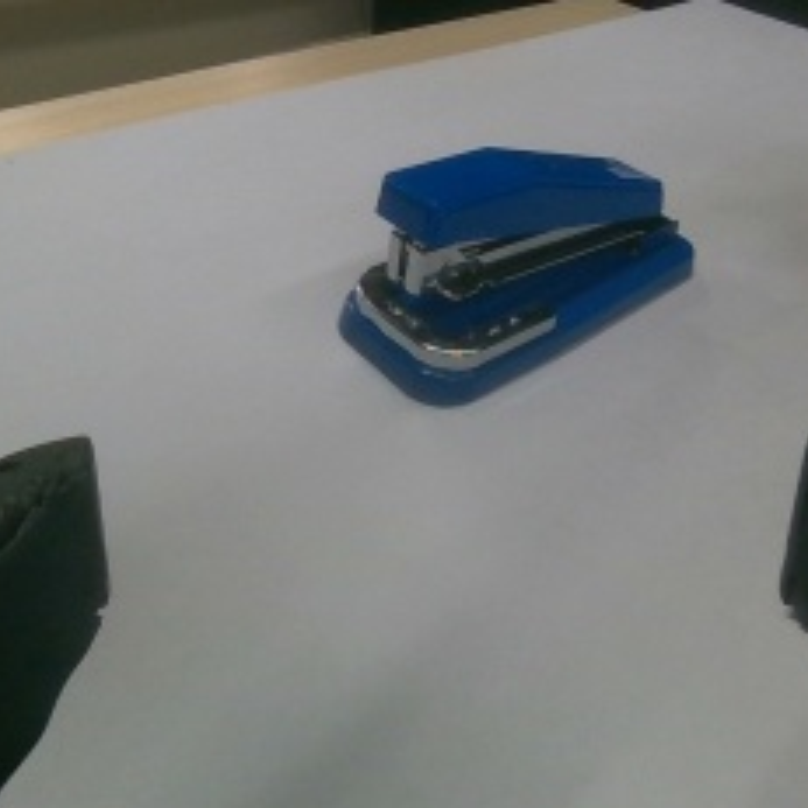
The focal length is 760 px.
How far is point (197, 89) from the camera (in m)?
0.442
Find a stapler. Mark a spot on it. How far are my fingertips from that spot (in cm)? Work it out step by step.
Where the fingertips would meet: at (428, 470), depth: about 11.4 cm
Stapler: at (536, 243), depth: about 24.4 cm
Ahead = object depth - fingertip depth = 24.4 - 11.4 = 13.0 cm
Right of the fingertips: about 4.6 cm
Down from the fingertips: about -6.4 cm
Straight-line distance = sqrt(ahead^2 + right^2 + down^2) = sqrt(13.0^2 + 4.6^2 + (-6.4)^2) = 15.2 cm
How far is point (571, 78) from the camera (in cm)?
42.0
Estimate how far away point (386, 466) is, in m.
0.209
